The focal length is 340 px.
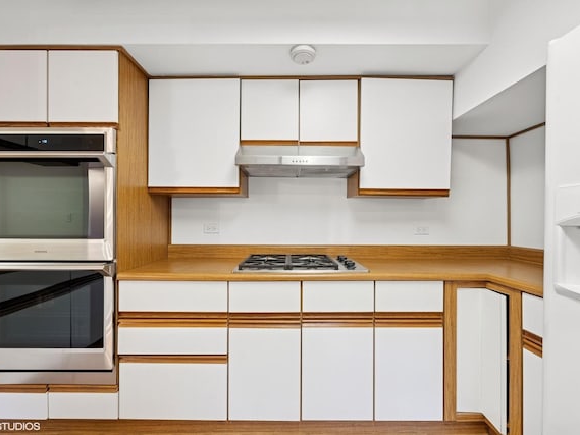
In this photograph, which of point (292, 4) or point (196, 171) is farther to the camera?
point (196, 171)

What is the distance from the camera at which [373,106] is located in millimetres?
2153

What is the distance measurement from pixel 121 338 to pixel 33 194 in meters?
0.88

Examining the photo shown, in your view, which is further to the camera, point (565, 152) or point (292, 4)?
point (292, 4)

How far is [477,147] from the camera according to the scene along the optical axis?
2.57m

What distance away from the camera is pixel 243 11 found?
1.78m

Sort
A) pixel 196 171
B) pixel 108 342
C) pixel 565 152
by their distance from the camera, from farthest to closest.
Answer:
1. pixel 196 171
2. pixel 108 342
3. pixel 565 152

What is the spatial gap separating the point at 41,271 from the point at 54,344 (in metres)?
0.39

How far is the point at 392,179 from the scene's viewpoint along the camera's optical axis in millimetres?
2178

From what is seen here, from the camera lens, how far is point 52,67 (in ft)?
5.78

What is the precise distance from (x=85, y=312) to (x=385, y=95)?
7.00ft

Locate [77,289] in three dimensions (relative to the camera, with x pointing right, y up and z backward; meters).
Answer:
(-1.10, -0.37, -1.73)

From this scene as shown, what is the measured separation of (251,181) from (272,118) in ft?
1.75

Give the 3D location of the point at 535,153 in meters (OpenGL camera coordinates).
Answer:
(1.63, 0.43, -2.30)

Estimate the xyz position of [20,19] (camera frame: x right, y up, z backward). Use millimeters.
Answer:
(-1397, 1027, -1730)

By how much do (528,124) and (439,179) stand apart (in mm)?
707

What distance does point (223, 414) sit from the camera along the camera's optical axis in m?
1.79

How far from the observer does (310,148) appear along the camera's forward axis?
216 centimetres

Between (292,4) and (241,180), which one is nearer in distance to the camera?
(292,4)

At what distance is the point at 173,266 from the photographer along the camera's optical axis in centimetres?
205

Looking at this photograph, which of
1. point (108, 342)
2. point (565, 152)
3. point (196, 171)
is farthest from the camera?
point (196, 171)

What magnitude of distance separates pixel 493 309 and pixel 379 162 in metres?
1.03

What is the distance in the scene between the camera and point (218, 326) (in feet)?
5.86
